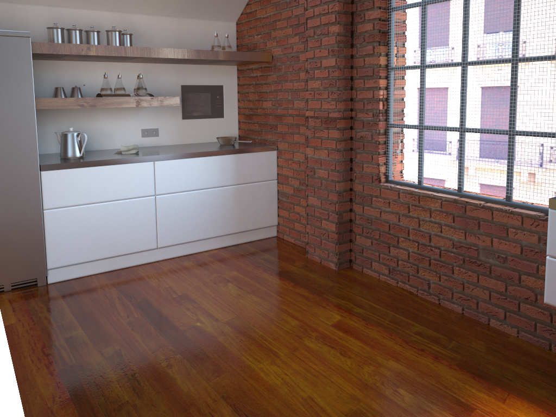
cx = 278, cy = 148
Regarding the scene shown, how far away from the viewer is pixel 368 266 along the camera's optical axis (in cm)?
353

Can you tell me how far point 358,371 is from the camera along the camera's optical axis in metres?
2.30

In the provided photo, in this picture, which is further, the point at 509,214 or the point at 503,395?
the point at 509,214

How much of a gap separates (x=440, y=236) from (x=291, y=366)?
49.6 inches

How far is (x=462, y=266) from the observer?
2.87 m

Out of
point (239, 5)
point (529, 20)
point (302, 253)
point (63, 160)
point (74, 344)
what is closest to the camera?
point (74, 344)

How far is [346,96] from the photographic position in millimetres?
3521

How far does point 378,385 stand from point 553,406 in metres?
0.73

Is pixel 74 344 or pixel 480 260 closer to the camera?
pixel 74 344

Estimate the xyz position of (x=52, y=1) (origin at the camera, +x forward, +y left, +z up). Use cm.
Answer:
(386, 182, 119)

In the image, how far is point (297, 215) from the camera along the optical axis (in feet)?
13.9

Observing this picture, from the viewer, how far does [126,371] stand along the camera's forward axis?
232cm

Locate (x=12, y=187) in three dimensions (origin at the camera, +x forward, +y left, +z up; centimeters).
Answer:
(322, 179, -26)

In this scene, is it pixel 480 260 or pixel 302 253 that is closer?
pixel 480 260

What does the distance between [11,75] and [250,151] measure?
1.94 metres

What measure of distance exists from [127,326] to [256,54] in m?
2.49

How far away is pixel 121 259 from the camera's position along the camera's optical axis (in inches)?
146

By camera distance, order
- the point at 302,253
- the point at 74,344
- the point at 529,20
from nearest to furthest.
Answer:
the point at 74,344 < the point at 302,253 < the point at 529,20

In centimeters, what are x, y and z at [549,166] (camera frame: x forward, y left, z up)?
(574, -326, -22)

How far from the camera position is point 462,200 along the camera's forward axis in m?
2.83

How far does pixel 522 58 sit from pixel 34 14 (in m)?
3.56

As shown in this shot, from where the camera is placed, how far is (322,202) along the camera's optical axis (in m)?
3.71

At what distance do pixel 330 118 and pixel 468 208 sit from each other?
121 cm
